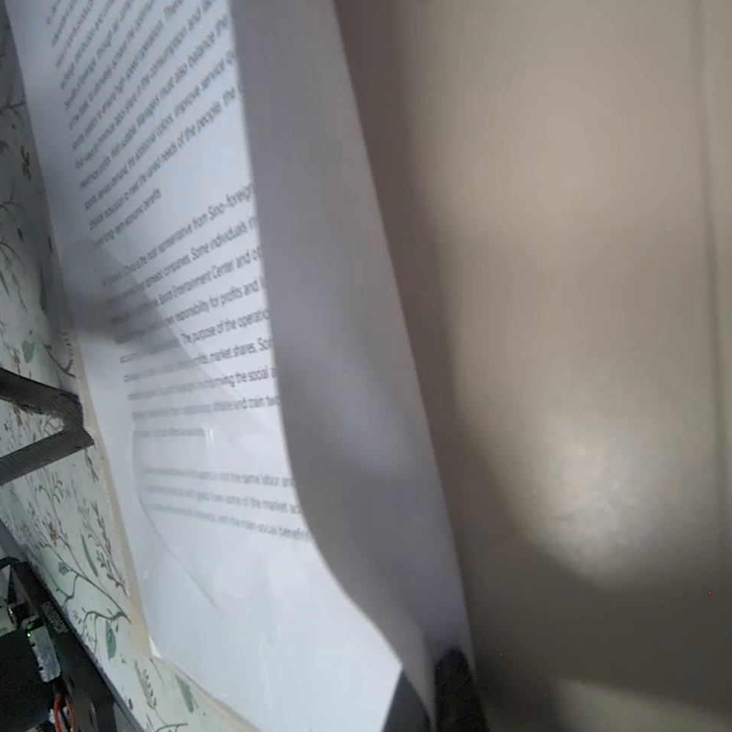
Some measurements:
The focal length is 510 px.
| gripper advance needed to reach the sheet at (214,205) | 6.1 cm. |
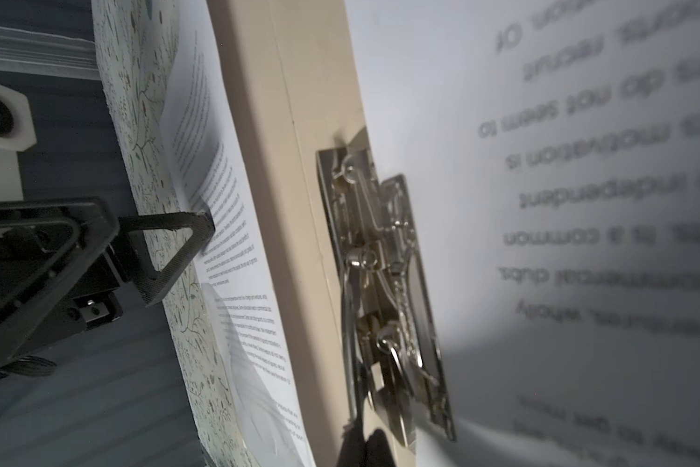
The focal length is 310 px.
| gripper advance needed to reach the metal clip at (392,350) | 1.4 cm. |
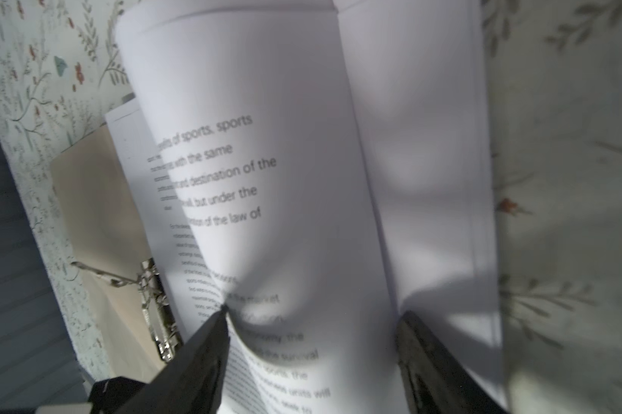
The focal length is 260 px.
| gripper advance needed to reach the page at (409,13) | 2.8 cm. |
